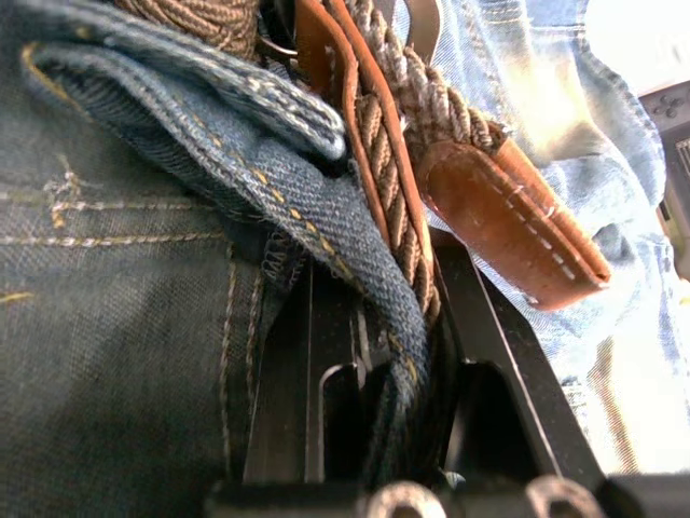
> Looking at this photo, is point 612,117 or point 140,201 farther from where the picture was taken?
point 612,117
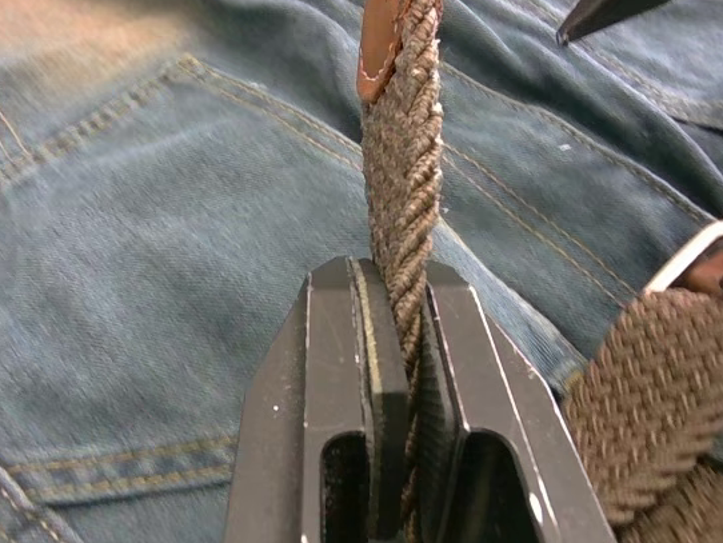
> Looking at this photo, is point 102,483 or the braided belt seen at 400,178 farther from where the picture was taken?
point 102,483
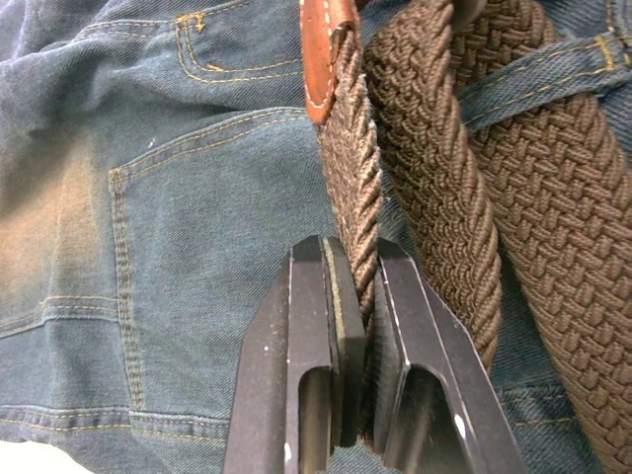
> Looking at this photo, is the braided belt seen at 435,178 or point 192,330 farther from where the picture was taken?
point 192,330
